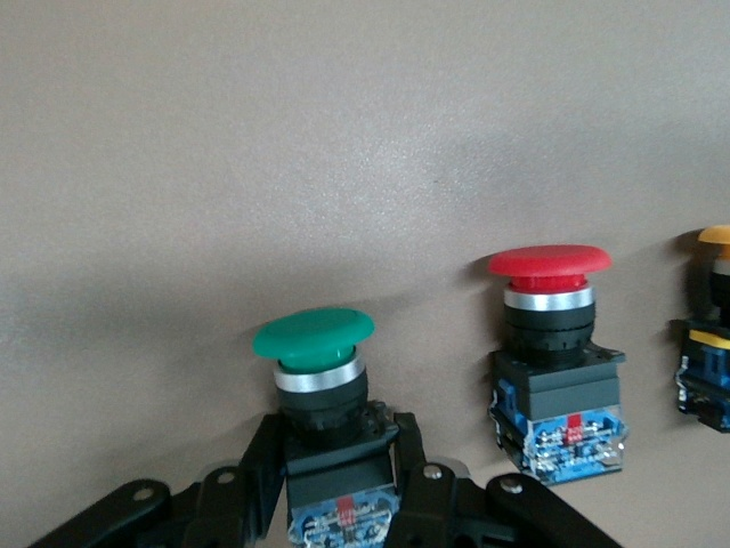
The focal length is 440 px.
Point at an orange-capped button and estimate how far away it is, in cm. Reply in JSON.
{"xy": [714, 239], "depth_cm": 16.0}
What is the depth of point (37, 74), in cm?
13.7
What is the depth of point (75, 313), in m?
0.14
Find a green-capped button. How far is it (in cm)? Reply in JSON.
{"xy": [313, 337], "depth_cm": 12.8}
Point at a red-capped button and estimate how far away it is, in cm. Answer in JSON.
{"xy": [550, 264], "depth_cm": 13.6}
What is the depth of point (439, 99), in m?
0.15
